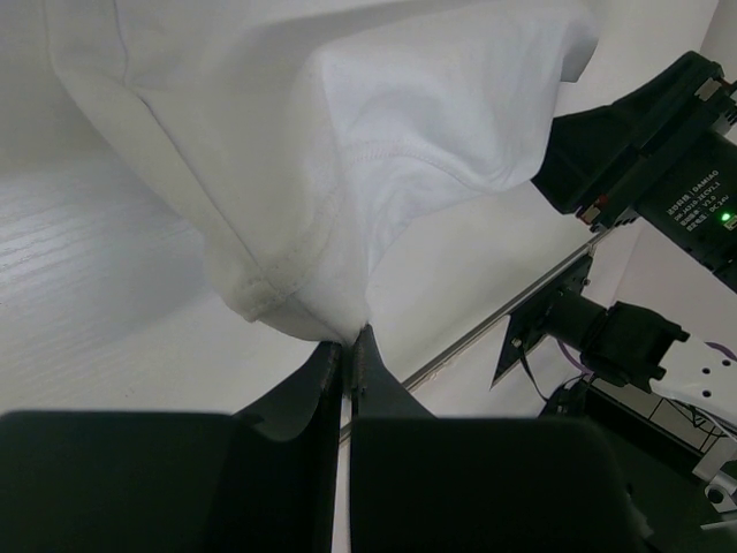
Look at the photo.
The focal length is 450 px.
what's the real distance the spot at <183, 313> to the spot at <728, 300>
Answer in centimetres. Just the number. 79.0
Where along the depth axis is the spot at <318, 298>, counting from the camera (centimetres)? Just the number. 14.1
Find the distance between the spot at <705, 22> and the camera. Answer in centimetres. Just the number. 53.8
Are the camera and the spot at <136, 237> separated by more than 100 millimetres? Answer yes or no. yes
